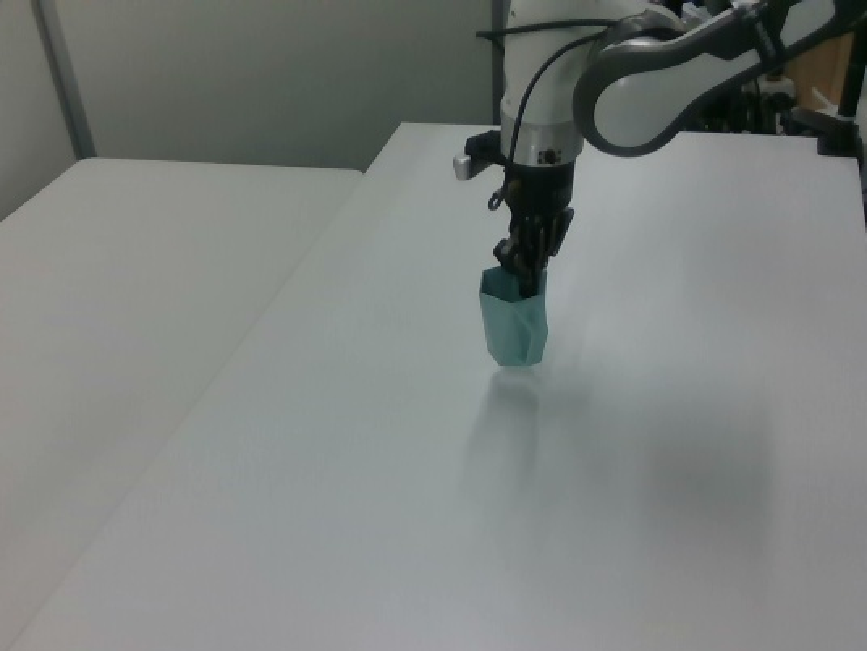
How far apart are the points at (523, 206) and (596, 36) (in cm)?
19.1
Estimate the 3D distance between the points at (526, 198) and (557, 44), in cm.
17.2
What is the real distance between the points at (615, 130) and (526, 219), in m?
0.20
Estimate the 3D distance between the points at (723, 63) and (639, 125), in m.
0.08
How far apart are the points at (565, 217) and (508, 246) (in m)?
0.10
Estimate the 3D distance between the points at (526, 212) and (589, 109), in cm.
19.2
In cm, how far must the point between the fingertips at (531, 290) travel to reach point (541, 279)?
2.1
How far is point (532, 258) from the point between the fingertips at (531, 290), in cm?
6.3
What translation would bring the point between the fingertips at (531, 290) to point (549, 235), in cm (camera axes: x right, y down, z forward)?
1.0, -5.7, -5.5
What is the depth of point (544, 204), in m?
1.06
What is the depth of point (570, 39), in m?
0.94
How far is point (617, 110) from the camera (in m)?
0.88
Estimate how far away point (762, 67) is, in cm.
84.5
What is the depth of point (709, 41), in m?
0.84
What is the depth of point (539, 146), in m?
1.01
